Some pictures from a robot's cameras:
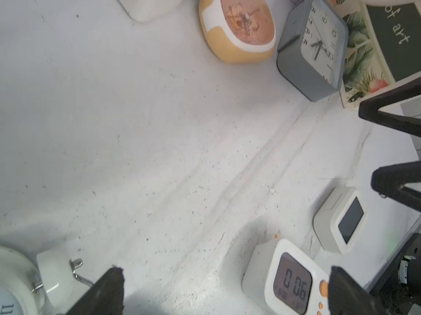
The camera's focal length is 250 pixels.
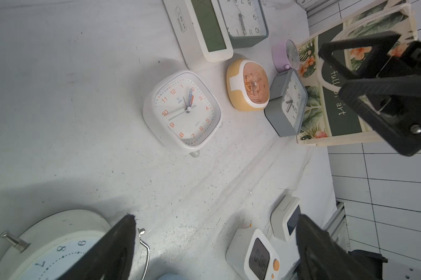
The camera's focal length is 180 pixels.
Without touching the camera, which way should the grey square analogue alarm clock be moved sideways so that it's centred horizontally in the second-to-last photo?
Left.

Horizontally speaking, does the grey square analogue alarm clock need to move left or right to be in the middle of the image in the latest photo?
Left.

